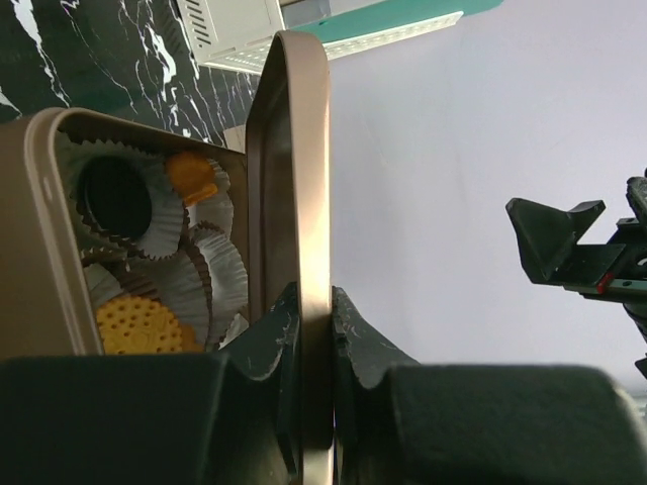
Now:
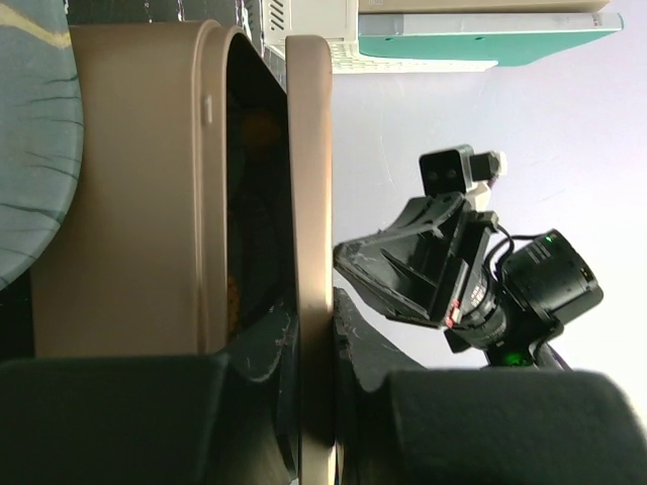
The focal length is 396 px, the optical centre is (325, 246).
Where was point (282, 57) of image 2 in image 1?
[229, 68]
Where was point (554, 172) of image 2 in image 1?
[561, 113]
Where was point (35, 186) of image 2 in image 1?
out of view
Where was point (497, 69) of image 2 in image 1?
[470, 17]
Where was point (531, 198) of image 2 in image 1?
[541, 147]
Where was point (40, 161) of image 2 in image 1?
out of view
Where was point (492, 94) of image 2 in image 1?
[471, 46]
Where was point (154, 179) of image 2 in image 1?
out of view
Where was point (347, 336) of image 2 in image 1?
on the gripper
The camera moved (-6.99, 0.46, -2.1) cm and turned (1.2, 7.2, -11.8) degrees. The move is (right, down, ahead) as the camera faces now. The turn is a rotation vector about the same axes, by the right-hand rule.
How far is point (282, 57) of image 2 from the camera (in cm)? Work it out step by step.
Match in image 1: (229, 68)
Lens distortion: small
Corrected for the turn = (229, 68) rotated by (-1.2, -7.2, 11.8) degrees = (215, 51)
Parallax in x = 215 − 282 = -67 px
Pixels from centre = 215 − 325 = -110 px
Depth = (focal length × move right − pixels from centre × move ahead) / parallax = (396 × (-6.99) − (-110) × (-2.1)) / (-67) = (-2768.04 − 231) / (-67) = -2999.04 / (-67) = 44.8 cm
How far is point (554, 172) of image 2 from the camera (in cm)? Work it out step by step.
Match in image 1: (561, 113)
Lens distortion: small
Corrected for the turn = (561, 113) rotated by (-1.2, -7.2, 11.8) degrees = (516, 173)
Parallax in x = 516 − 554 = -38 px
Pixels from centre = 516 − 325 = 191 px
Depth = (focal length × move right − pixels from centre × move ahead) / parallax = (396 × (-6.99) − 191 × (-2.1)) / (-38) = (-2768.04 − (-401.1)) / (-38) = -2366.94 / (-38) = 62.3 cm
